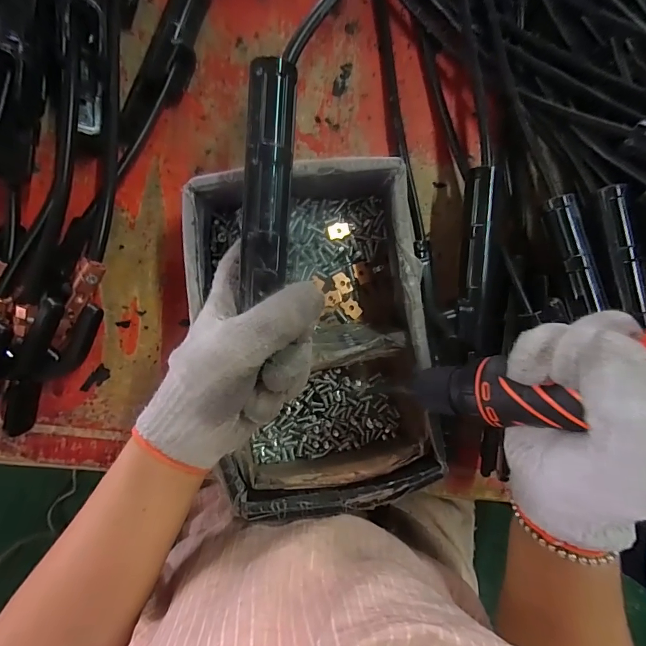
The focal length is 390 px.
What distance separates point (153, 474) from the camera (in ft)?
0.769

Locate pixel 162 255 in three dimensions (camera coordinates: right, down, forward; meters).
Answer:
(-0.135, -0.057, 0.326)

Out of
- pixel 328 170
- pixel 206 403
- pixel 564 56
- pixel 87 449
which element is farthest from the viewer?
pixel 564 56

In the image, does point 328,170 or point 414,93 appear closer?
point 328,170

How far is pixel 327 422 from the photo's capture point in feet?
1.101

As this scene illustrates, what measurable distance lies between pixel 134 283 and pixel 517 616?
0.367m

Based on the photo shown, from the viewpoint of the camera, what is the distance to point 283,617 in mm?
178

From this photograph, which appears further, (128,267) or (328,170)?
(128,267)

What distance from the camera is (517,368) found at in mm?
182

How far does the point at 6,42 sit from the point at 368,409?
374mm

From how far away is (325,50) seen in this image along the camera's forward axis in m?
0.352

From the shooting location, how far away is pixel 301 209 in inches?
13.02

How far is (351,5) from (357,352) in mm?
323

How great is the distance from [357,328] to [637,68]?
33.8 cm

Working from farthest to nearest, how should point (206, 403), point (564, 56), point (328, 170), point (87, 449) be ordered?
point (564, 56)
point (87, 449)
point (328, 170)
point (206, 403)

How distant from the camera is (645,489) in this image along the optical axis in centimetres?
15.5

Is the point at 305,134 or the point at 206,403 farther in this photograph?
the point at 305,134

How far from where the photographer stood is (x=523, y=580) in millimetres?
244

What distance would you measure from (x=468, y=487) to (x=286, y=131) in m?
0.336

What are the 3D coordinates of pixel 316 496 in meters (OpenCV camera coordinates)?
(-0.005, 0.131, 0.291)

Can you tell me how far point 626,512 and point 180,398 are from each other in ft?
0.729

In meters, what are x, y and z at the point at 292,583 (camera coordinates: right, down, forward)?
(-0.016, 0.134, 0.198)

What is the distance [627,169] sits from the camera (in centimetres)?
31.1
